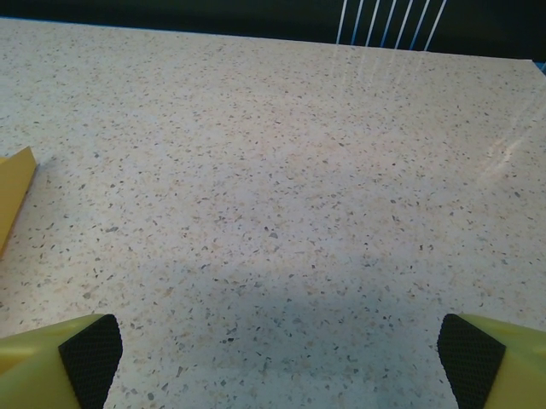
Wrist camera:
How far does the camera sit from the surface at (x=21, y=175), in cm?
Looks like 21.7 centimeters.
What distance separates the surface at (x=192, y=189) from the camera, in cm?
Maybe 23.4 centimeters.
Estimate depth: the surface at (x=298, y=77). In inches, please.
That's 13.3 inches.
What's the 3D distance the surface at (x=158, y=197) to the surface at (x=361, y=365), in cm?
Roughly 16.2 centimeters.
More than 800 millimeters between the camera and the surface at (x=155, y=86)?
no
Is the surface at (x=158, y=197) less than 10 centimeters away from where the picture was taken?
no
